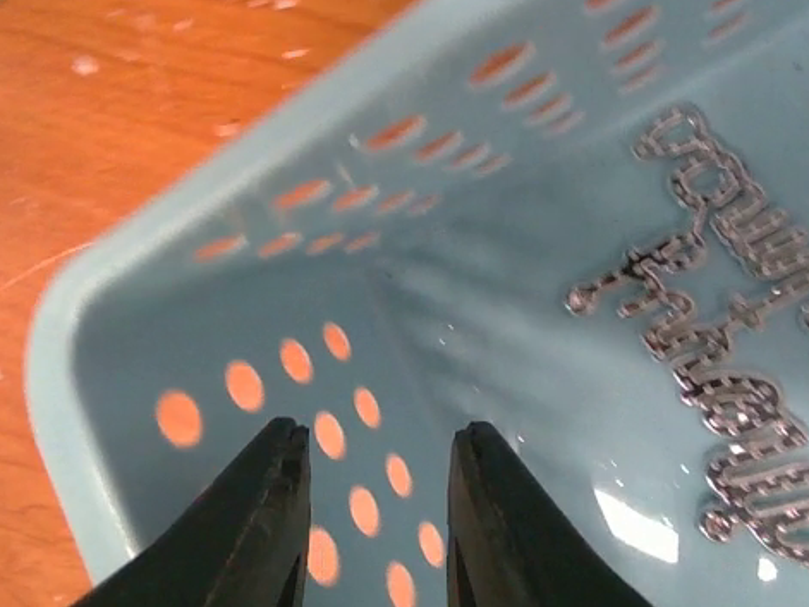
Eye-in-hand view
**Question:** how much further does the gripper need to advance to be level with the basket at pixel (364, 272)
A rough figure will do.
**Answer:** Approximately 0.06 m.

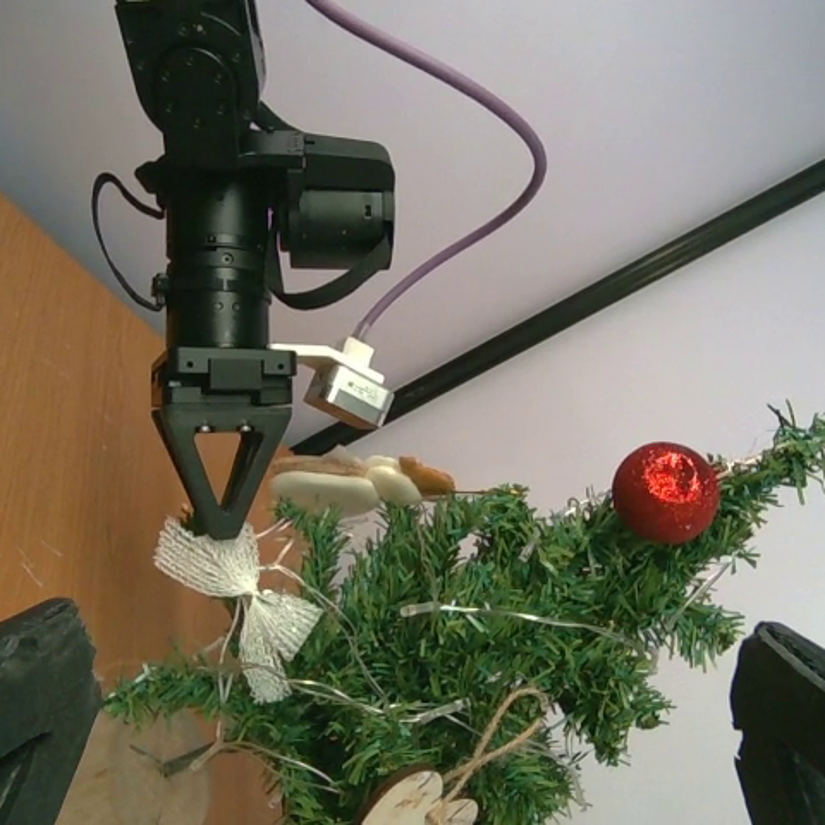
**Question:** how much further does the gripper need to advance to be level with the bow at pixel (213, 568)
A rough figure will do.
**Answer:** Approximately 0.21 m.

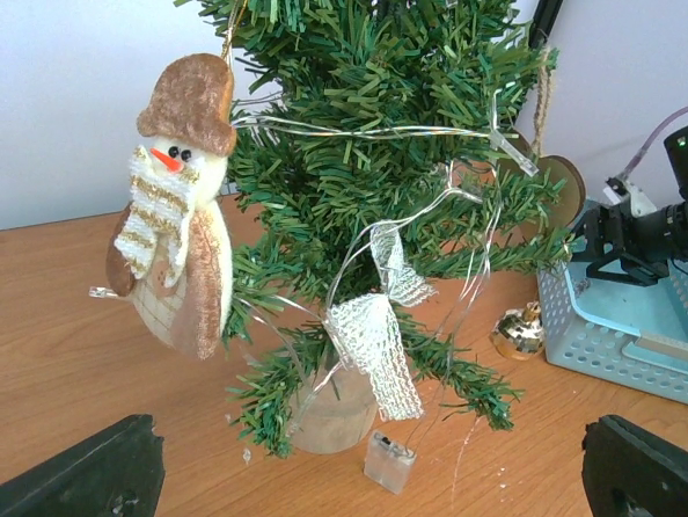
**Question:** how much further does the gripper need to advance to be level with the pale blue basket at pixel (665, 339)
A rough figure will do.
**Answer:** Approximately 0.30 m.

